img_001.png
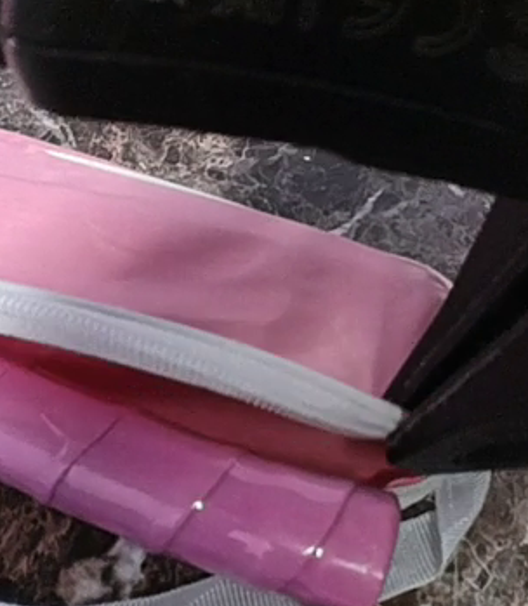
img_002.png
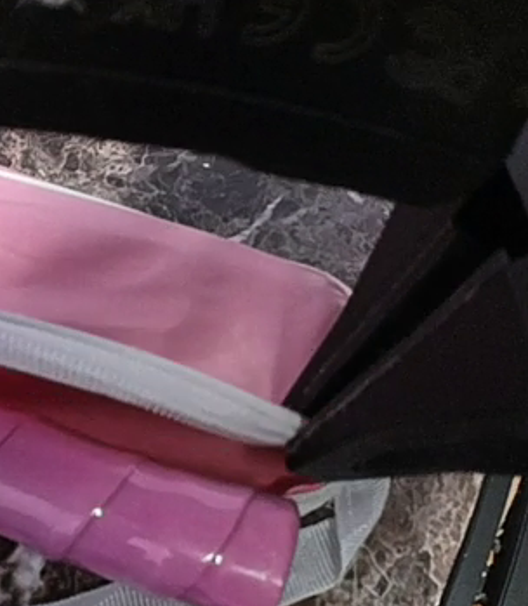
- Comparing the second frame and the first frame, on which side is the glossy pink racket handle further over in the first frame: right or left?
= right
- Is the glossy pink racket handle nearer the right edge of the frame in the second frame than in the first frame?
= no
